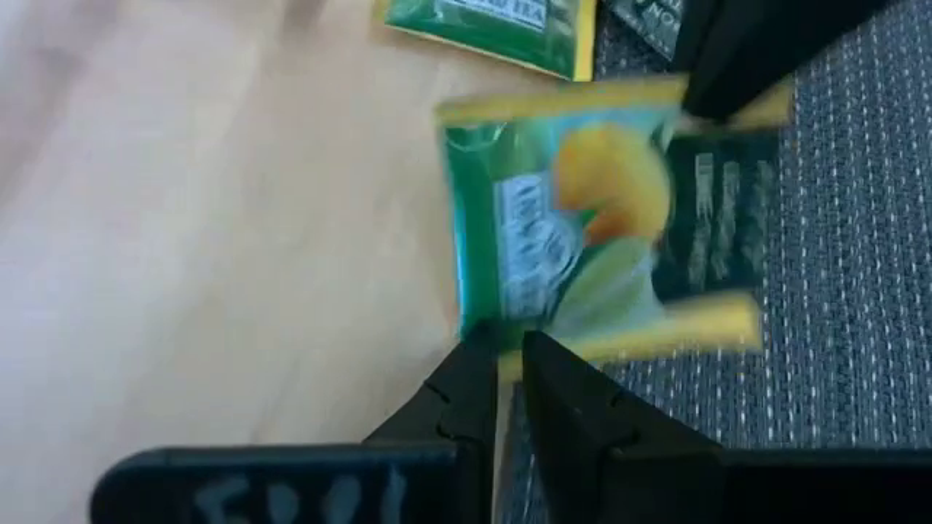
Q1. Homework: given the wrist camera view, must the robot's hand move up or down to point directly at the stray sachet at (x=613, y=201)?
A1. up

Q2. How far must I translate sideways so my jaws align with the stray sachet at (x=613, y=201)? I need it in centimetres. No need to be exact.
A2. 2 centimeters right

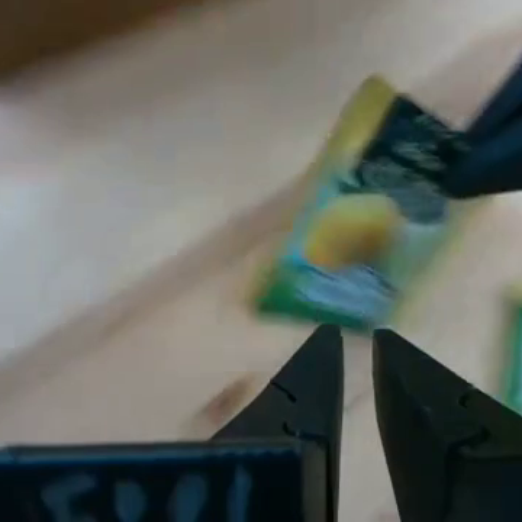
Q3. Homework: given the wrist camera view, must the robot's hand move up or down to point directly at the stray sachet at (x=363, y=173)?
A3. up

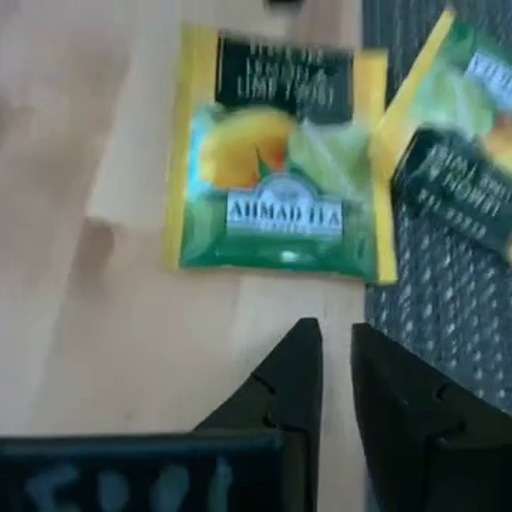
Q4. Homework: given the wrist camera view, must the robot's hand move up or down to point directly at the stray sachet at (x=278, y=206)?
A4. up

